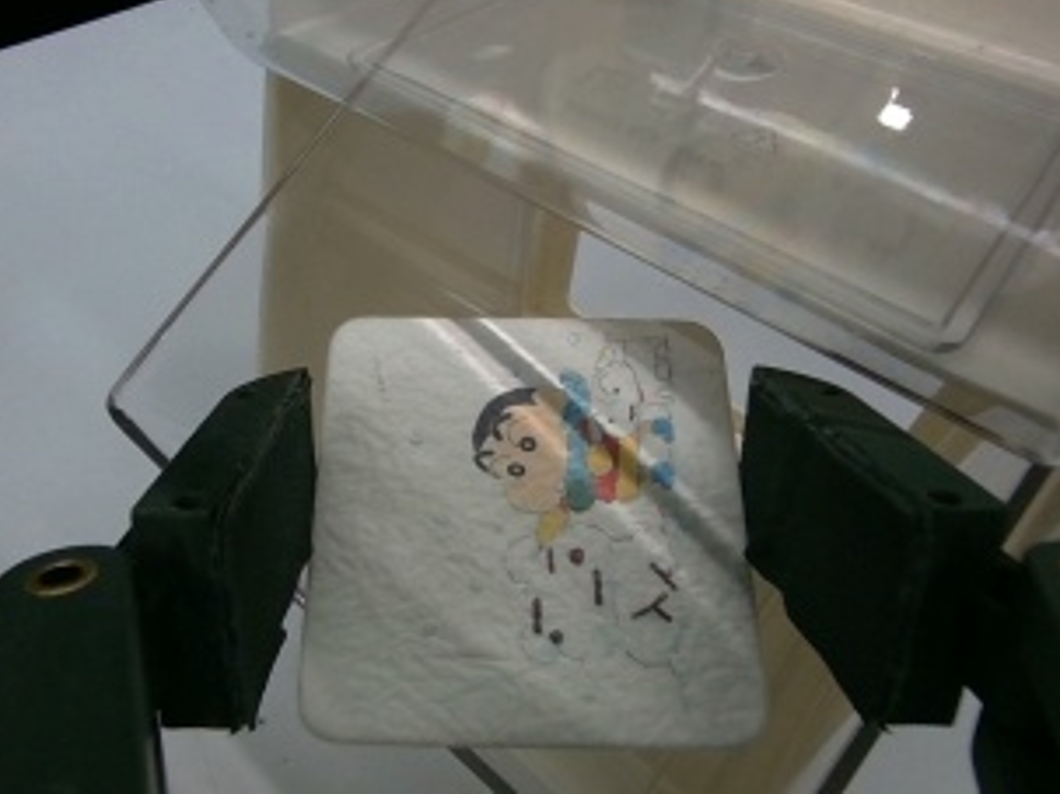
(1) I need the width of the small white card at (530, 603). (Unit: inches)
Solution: Maybe 1.9 inches.
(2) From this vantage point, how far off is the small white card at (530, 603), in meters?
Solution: Approximately 0.083 meters.
